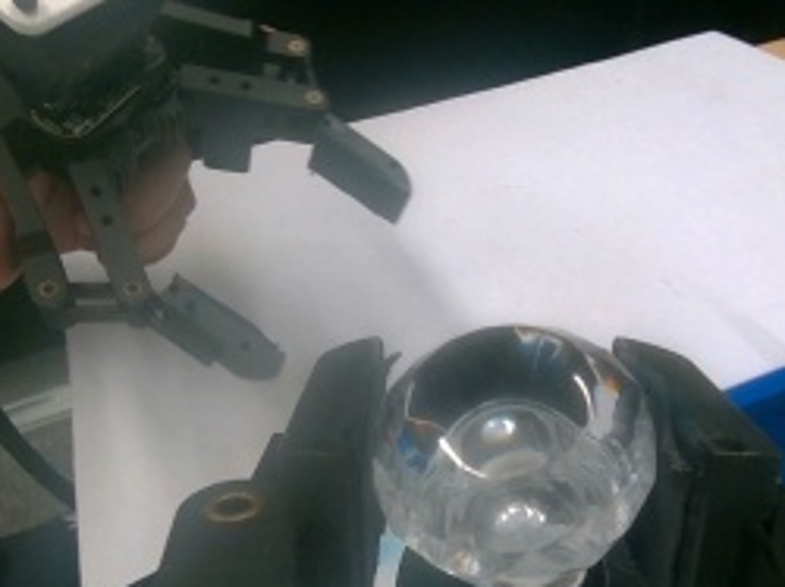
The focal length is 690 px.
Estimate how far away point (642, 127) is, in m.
0.425
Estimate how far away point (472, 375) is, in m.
0.093
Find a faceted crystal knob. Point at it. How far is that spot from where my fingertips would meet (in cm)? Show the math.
Where the fingertips would meet: at (495, 416), depth ~ 11.2 cm
Faceted crystal knob: at (513, 459), depth ~ 8.4 cm
Forward = object depth - fingertip depth = 8.4 - 11.2 = -2.8 cm
Right of the fingertips ~ 0.0 cm
Down from the fingertips ~ 0.4 cm
Total distance = sqrt(forward**2 + right**2 + down**2) = sqrt((-2.8)**2 + 0.0**2 + 0.4**2) = 2.8 cm
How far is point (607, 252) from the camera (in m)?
0.334
